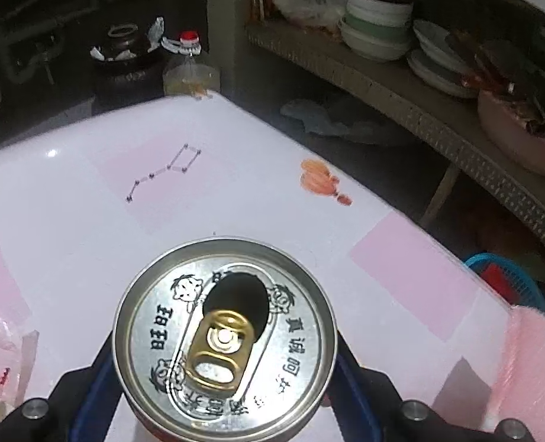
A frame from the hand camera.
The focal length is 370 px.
what depth is point [442, 328] at
Answer in centimetres. A rough figure will do. Leave out the unit.

23

Quick check: how far is point [34, 77] from the opened red drink can at [224, 344]? Answer in centimetres. A rough figure will do. Leave out the unit.

137

checking depth order, the pink-and-white table at [77, 230] or the opened red drink can at [224, 344] nearer the camera?

opened red drink can

How much further from the camera does point [144, 3] appear to be than point [225, 376]? Answer in centimetres. A rough figure will do. Leave out the unit.

103

37 cm — is point [422, 355] closer than that to the camera? Write 1 for yes and 0 for no.

1

Depth of point [444, 319] from the viewer? Answer in centimetres. A rough figure will do. Leave out the unit.

23

